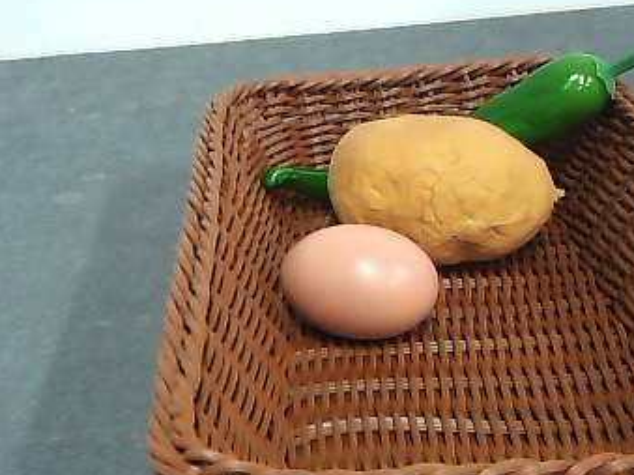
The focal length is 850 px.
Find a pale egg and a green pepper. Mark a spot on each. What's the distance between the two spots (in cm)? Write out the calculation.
Pale egg: pixel (360, 279), depth ≈ 30.9 cm
Green pepper: pixel (547, 94), depth ≈ 38.0 cm
Offset across the image ≈ 12.4 cm
Depth offset = 38.0 - 30.9 = 7.1 cm
Straight-line distance = √(offset across the image² + depth offset²) = √(12.4² + 7.1²) = 14.3 cm
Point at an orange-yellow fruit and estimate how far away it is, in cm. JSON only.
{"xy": [446, 186], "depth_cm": 33.3}
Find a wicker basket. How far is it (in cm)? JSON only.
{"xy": [229, 434], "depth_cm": 24.6}
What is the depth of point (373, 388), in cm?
30.7
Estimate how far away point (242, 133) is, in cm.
41.0
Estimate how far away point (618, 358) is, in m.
0.31
